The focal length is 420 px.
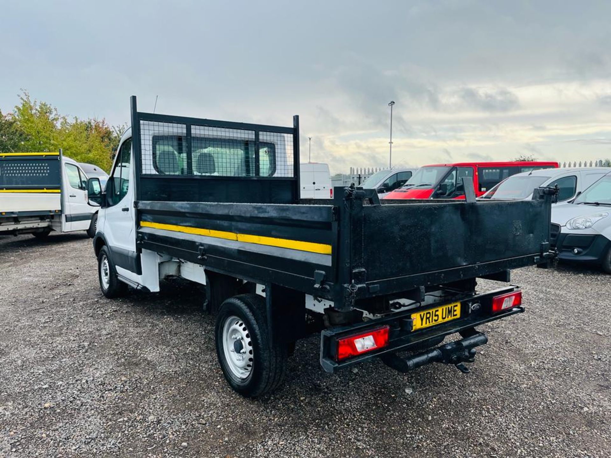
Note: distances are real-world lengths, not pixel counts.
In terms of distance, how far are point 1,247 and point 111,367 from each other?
32.8 feet

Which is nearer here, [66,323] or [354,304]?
[354,304]

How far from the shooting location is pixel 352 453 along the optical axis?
102 inches

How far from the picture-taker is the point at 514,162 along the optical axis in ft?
48.9

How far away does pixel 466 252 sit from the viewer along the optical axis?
2842 mm

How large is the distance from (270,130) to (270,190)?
0.78 meters

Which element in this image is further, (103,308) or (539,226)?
(103,308)

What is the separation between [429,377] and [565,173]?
686 cm

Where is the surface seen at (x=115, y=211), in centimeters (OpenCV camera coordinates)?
(-233, -22, 520)

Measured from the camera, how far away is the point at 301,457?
2.55 m

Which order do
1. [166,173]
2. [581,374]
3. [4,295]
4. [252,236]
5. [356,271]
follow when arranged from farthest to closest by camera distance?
[4,295]
[166,173]
[581,374]
[252,236]
[356,271]

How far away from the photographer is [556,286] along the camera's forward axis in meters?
6.48

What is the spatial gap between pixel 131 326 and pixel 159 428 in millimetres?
2279

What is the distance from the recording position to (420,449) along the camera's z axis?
8.55 feet

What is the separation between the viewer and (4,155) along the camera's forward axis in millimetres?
11438

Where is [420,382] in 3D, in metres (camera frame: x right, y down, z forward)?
(0.94, 1.26, 3.45)

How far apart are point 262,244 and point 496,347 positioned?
2764 mm

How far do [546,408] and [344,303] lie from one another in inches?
77.5

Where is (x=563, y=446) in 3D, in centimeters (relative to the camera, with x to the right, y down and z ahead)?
(161, 136, 263)

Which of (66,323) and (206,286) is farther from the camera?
(66,323)

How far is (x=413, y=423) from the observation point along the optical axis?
2.89 m

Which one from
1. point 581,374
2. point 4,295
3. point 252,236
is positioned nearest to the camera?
point 252,236

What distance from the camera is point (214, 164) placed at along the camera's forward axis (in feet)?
16.8
